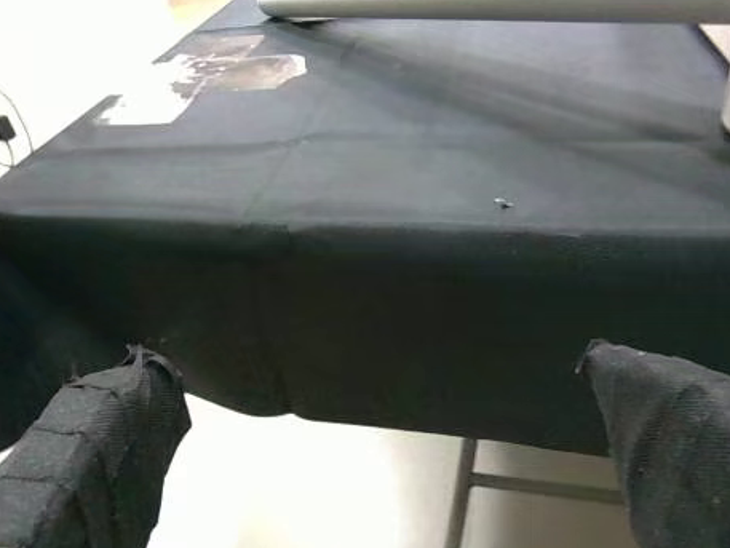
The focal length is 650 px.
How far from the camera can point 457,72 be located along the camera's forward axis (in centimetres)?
38.0

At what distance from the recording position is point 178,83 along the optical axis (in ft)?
1.403

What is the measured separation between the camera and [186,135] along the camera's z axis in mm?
357

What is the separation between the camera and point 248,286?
28.0 cm

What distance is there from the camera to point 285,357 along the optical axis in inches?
11.51

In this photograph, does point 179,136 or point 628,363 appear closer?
point 628,363

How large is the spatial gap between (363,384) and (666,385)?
20.9 centimetres

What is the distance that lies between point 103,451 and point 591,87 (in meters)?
0.325

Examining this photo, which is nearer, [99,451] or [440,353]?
[99,451]

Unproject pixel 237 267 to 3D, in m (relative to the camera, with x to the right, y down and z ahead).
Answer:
(-0.055, -0.002, 0.277)

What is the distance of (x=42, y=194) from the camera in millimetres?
320

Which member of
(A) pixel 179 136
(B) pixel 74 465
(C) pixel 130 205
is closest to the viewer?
(B) pixel 74 465

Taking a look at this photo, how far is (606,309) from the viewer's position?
0.780 ft

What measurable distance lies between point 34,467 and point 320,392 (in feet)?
0.764

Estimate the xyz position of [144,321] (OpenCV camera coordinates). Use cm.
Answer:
(-10.6, 2.3, 30.8)

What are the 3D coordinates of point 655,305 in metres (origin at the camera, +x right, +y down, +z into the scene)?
(0.103, 0.012, 0.232)

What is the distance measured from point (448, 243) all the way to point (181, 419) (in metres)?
0.163

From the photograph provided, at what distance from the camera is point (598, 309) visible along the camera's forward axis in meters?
0.239

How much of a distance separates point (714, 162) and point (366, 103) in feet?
0.576

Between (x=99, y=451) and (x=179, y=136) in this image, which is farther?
(x=179, y=136)

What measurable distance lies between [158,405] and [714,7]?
259mm

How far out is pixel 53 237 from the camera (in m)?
0.301

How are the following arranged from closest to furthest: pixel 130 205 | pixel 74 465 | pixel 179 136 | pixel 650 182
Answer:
pixel 74 465 → pixel 650 182 → pixel 130 205 → pixel 179 136
